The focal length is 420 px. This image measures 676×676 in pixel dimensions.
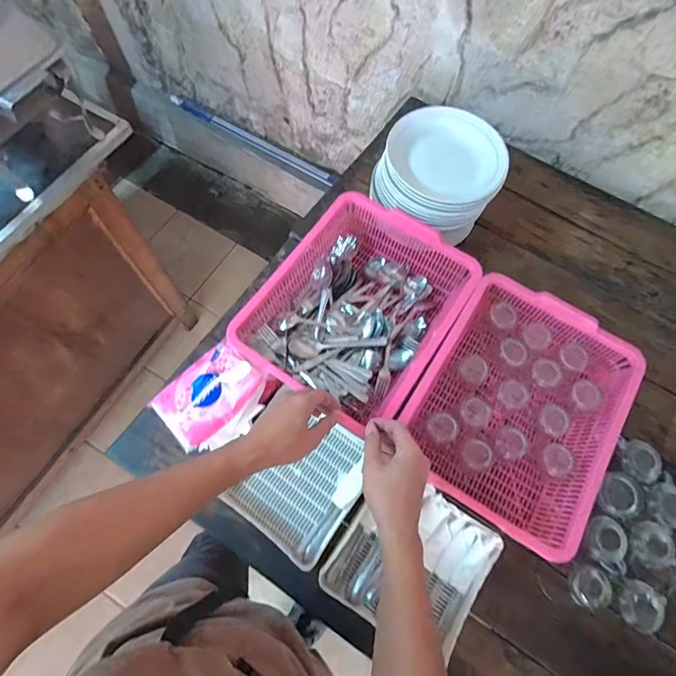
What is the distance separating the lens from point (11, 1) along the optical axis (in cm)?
180.0

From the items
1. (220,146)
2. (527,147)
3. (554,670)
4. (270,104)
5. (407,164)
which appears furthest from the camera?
(220,146)

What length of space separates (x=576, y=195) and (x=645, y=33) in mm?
333

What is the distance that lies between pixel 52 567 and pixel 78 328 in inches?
33.60

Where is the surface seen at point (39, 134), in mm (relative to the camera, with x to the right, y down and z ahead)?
(-614, -418, 871)

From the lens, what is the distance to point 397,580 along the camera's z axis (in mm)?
445

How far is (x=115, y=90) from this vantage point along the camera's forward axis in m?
1.833

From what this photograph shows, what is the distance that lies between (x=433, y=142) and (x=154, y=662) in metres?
0.862

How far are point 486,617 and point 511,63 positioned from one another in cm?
108.5

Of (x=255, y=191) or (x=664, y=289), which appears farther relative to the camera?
(x=255, y=191)

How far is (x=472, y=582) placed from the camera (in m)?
0.654

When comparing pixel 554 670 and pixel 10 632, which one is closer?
pixel 10 632

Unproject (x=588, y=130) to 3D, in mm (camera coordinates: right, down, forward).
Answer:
(560, -464, 947)

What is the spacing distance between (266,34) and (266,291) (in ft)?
3.109

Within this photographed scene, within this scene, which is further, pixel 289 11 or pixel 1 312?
pixel 289 11

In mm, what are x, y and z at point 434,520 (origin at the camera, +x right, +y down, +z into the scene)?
(154, 291, 675)

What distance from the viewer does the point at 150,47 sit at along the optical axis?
61.15 inches

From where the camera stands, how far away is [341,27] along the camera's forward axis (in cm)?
109.2

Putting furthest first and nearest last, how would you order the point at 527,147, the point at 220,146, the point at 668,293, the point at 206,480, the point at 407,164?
the point at 220,146
the point at 527,147
the point at 668,293
the point at 407,164
the point at 206,480

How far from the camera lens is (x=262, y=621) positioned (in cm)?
51.8

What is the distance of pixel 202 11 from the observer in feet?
4.329

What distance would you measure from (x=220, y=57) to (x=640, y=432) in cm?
162.8

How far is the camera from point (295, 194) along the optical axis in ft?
5.630
